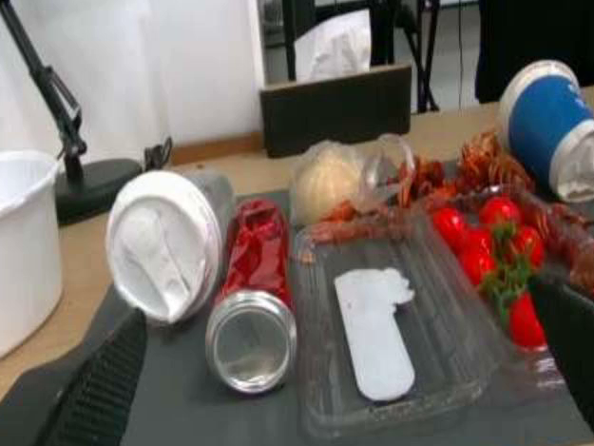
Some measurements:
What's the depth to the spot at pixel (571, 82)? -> 50.0 cm
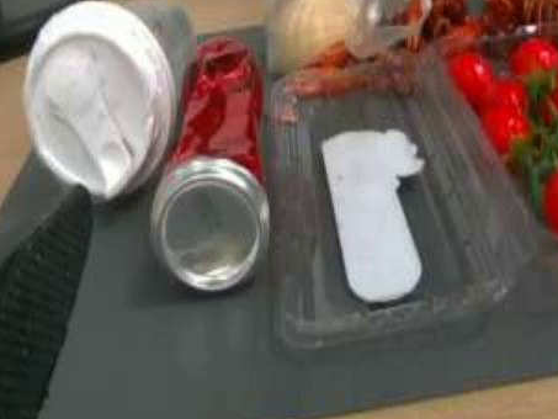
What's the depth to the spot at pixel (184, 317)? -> 28.9 cm
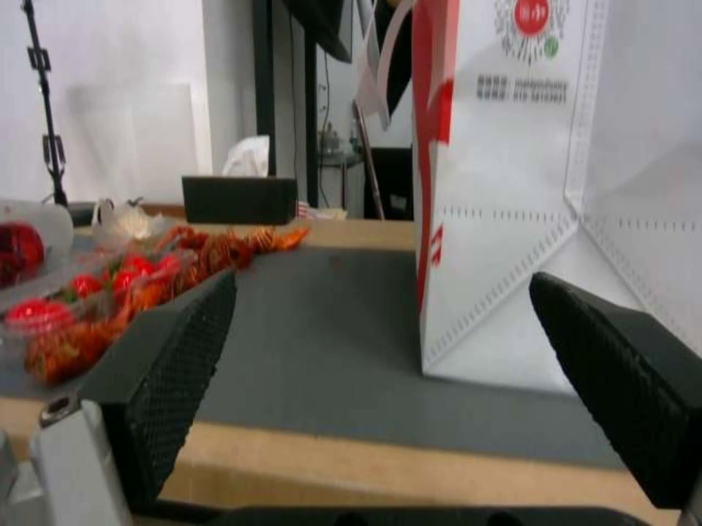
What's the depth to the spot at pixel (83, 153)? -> 92.1 cm
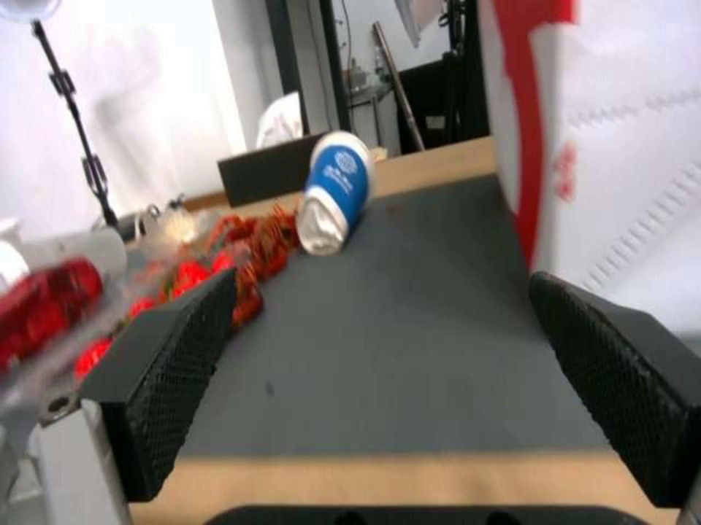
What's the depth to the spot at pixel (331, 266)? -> 37.8 cm
